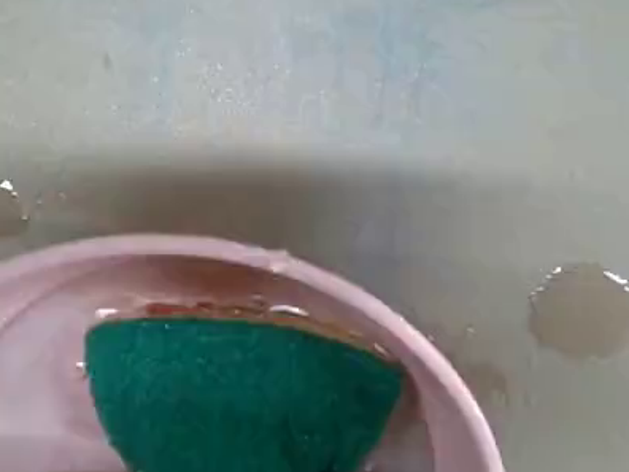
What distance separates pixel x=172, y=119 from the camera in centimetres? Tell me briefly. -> Close to 15.2 cm.
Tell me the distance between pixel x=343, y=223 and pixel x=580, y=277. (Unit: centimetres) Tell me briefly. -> Around 6.6 cm, point to point.
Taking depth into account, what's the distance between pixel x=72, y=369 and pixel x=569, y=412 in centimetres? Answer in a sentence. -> It comes to 13.6 cm.
